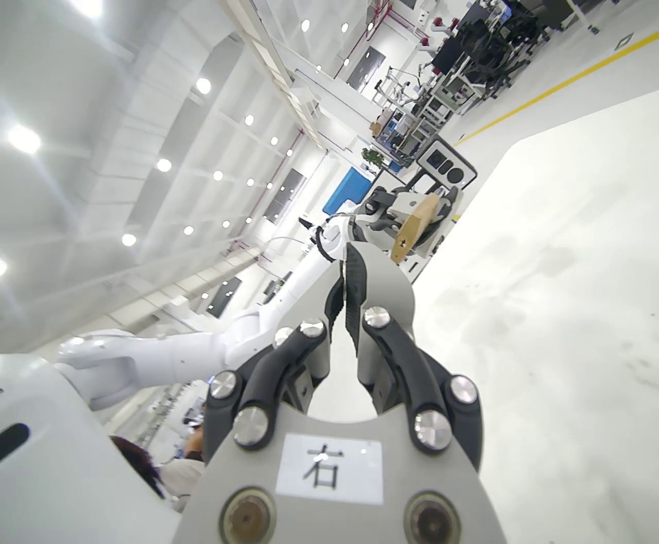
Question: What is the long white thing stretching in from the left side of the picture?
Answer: It looks like a white robot arm.

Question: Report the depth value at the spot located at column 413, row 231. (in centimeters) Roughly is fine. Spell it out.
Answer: eighteen centimetres

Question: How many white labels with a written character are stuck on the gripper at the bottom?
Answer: Just one.

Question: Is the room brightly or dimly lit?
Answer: It is brightly lit, with many glowing lights on the ceiling.

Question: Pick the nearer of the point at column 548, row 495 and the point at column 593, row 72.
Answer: the point at column 548, row 495

